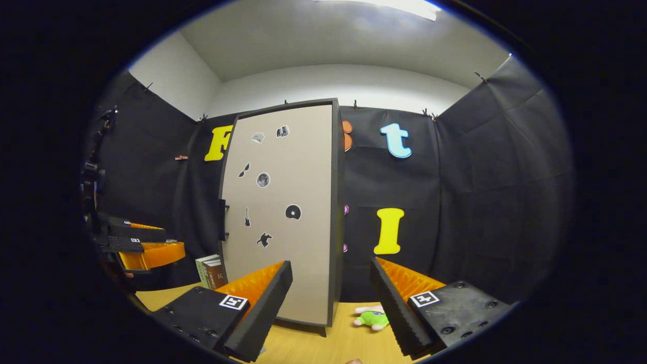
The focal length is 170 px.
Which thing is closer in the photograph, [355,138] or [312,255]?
[312,255]

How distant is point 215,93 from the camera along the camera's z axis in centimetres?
123.7

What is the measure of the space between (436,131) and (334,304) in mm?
1247

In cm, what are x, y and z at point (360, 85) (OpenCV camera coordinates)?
(35.8, -108.4, 135.8)

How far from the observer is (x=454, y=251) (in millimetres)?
635

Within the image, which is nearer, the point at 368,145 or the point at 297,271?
the point at 297,271

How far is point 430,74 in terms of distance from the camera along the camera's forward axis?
1.447m

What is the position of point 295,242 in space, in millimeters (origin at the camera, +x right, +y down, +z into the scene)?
(-74, 177, 401)

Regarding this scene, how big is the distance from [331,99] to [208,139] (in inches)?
41.54

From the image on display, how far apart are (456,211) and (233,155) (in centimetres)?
111.2

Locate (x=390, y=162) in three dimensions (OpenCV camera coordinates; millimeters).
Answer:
(388, -129, 904)

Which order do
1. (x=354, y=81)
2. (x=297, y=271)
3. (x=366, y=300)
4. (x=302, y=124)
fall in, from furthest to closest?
(x=354, y=81), (x=366, y=300), (x=302, y=124), (x=297, y=271)

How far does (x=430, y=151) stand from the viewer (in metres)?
0.901

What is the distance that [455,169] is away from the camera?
0.758 metres

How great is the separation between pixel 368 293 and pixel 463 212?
75.4cm

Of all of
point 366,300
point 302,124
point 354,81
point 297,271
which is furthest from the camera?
point 354,81

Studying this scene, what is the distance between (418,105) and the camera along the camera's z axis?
1.313m

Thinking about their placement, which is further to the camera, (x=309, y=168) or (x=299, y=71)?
(x=299, y=71)

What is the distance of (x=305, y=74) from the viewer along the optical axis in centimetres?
137.7

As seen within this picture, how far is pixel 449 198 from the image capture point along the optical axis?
2.537 ft

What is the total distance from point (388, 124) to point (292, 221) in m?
0.911

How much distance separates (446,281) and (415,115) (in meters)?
1.243

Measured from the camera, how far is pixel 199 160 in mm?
968
